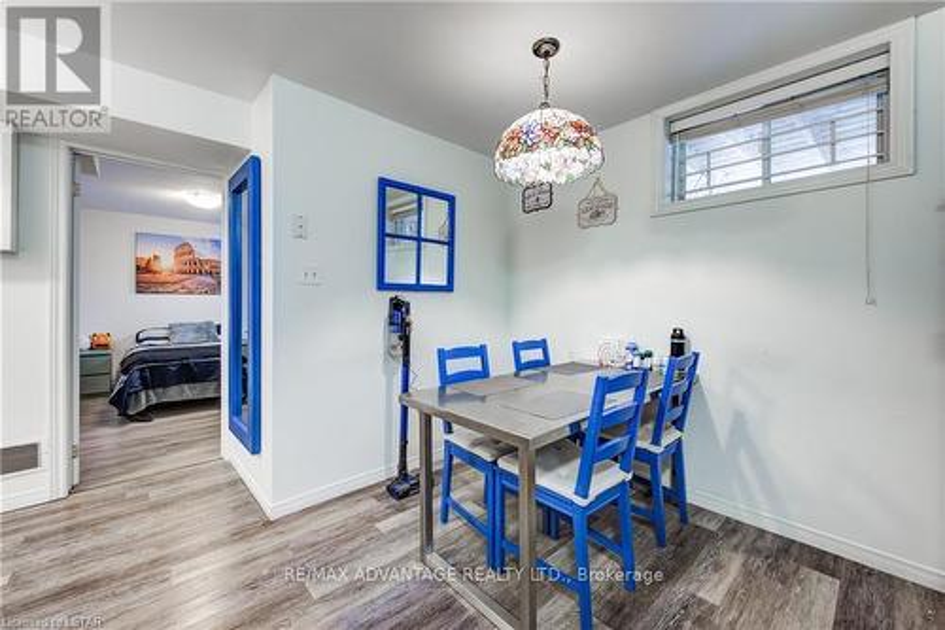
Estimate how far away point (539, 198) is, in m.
3.37
